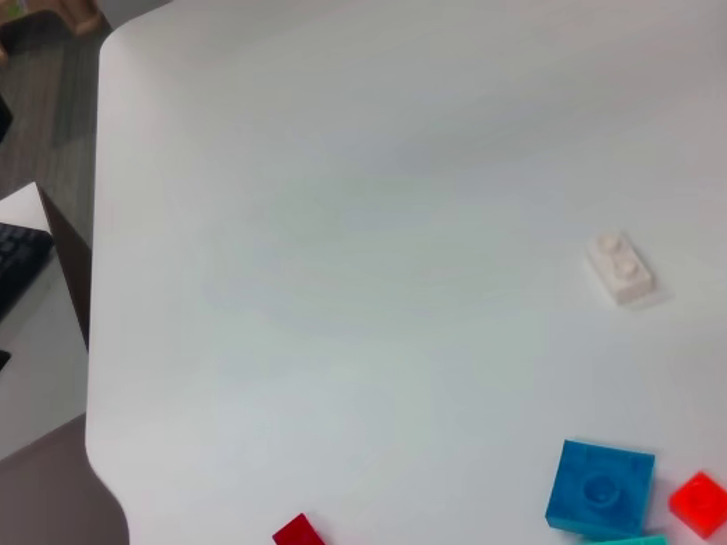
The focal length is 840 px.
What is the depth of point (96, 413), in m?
0.420
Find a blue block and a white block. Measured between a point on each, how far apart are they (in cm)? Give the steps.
Blue block: pixel (602, 483), depth ≈ 30.0 cm
White block: pixel (622, 270), depth ≈ 35.1 cm
Difference across the image ≈ 8.3 cm
Depth difference = 35.1 - 30.0 = 5.1 cm
Straight-line distance = √(difference across the image² + depth difference²) = √(8.3² + 5.1²) = 9.7 cm
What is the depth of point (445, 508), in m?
0.324
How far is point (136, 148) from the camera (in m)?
0.549
